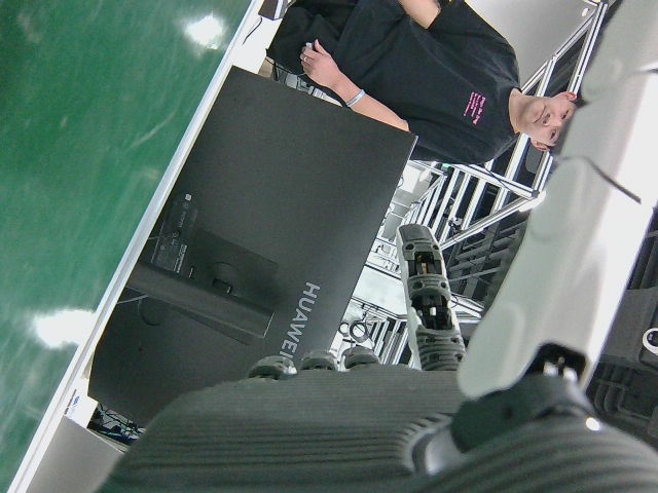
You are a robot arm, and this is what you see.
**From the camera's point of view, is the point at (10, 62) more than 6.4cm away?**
yes

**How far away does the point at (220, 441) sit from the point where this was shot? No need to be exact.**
Close to 8cm.

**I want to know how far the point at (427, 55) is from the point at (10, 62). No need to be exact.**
roughly 160cm

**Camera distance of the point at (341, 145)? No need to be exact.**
Estimated at 58cm.

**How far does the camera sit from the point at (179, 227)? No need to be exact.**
Roughly 63cm from the viewpoint.

